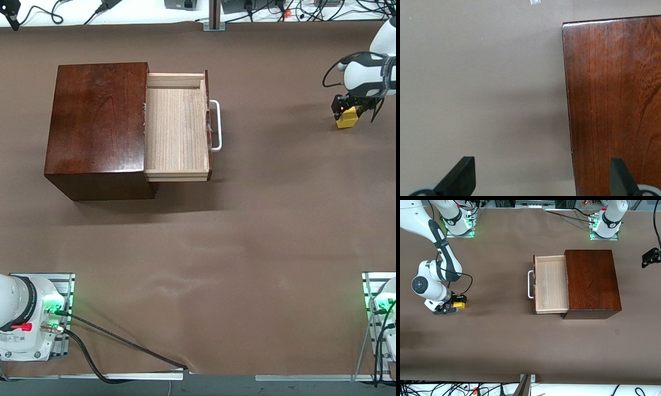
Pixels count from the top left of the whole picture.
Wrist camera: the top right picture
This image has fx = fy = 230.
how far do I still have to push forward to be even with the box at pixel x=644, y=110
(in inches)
8.8 inches.
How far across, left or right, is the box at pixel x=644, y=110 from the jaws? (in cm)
Right: 15.7 centimetres.
